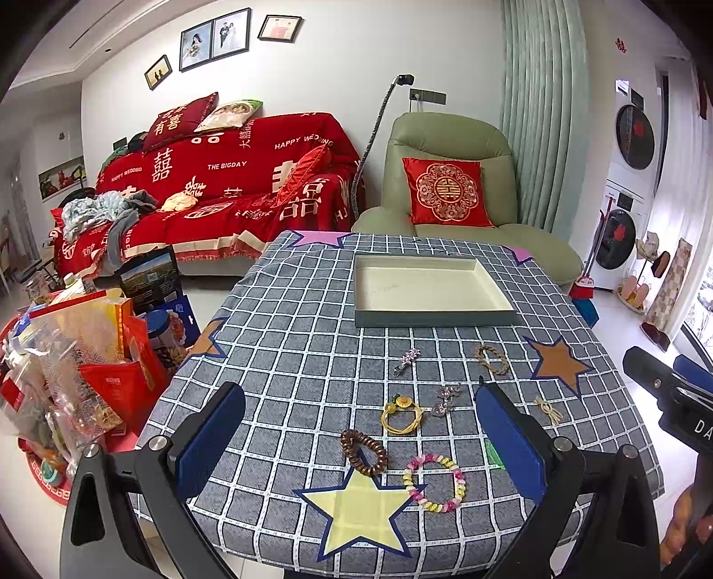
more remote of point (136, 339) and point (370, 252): Point (370, 252).
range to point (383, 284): 53.7 centimeters.
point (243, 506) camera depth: 19.1 centimeters.
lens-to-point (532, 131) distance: 111.6 centimeters.
